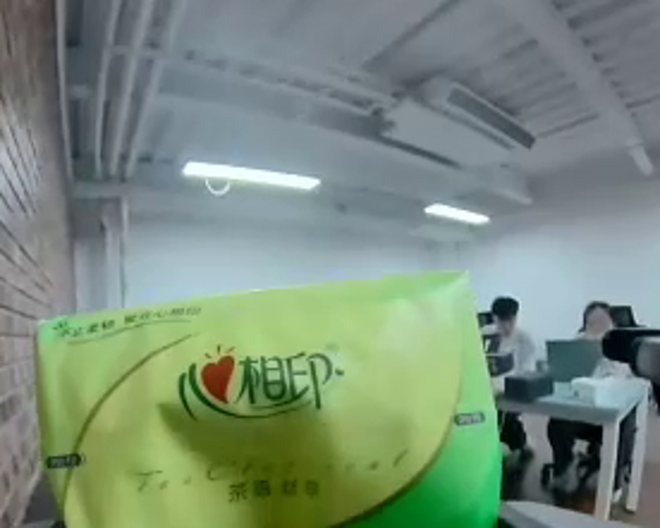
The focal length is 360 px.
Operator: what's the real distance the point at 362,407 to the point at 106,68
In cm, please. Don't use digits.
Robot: Two hundred sixteen centimetres.
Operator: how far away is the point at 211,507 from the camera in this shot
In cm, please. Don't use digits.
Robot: Seven centimetres.
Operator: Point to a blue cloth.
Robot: Blue cloth not visible.
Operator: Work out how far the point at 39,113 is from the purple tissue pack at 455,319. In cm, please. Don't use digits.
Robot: Not in frame.
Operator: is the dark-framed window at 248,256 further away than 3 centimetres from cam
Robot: Dark-framed window not visible.
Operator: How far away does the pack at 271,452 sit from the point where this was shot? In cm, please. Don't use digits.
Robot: Eight centimetres.
